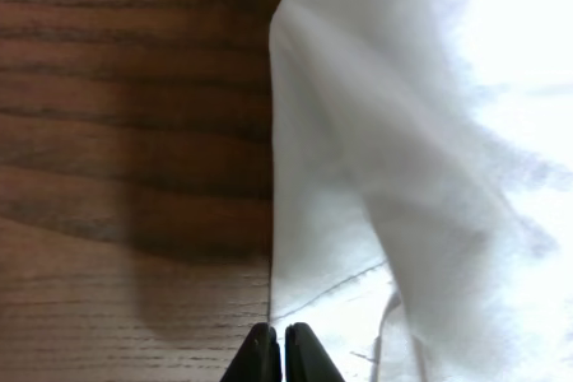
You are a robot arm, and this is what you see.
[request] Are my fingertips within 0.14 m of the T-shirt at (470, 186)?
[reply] yep
